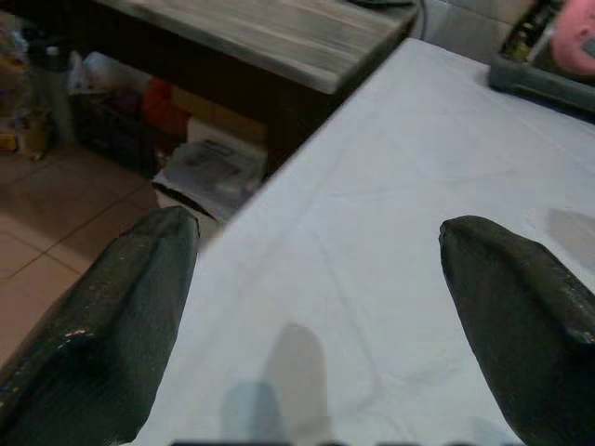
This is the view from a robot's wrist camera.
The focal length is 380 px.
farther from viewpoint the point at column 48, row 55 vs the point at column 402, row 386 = point at column 48, row 55
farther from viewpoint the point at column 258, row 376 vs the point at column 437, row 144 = point at column 437, row 144
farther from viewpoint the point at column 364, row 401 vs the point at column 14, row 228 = point at column 14, row 228
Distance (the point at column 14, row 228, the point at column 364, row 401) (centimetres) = 117.9
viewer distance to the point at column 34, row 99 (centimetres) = 113.4
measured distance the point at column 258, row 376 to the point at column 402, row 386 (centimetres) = 5.6
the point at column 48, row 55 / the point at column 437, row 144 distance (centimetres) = 122.6
